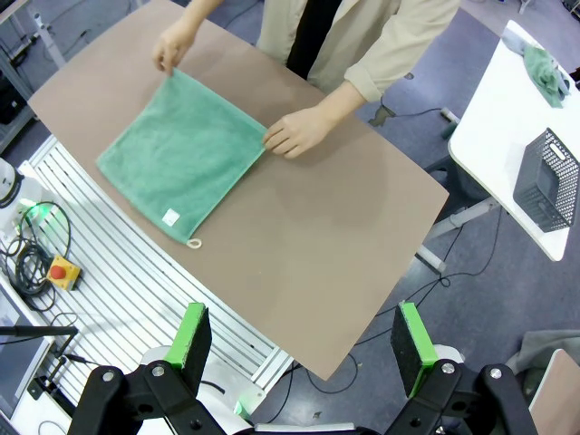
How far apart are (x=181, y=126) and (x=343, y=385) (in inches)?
55.68

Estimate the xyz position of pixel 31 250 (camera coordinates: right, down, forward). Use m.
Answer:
(-0.770, 0.077, 0.756)

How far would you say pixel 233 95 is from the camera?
0.84m

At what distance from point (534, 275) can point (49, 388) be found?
8.637ft

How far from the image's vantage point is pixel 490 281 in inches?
69.27

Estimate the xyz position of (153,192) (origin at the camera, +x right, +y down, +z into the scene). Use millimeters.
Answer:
(-329, -77, 740)

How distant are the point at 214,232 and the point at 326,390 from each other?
1183 millimetres

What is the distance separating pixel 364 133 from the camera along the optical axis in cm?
86.1

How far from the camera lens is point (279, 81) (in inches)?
34.34

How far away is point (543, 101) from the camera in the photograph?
106.5 cm

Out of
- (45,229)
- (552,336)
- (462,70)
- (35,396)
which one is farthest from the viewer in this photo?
(462,70)

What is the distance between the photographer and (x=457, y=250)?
1.78 meters

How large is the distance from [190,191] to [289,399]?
1.22m

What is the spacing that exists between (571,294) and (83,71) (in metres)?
3.16

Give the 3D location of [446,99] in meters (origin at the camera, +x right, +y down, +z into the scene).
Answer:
(1.126, -0.910, 2.083)

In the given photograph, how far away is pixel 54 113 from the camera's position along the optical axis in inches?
29.88

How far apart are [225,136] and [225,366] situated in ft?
1.93

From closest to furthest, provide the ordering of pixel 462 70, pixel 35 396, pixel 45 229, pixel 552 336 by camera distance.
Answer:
pixel 35 396 < pixel 45 229 < pixel 552 336 < pixel 462 70

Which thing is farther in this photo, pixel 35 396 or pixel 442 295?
pixel 442 295

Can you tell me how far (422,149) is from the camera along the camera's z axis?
6.370 feet

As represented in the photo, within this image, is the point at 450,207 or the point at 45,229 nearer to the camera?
the point at 45,229

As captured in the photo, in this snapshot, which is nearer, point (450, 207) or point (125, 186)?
point (125, 186)

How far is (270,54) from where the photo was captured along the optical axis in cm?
91.5
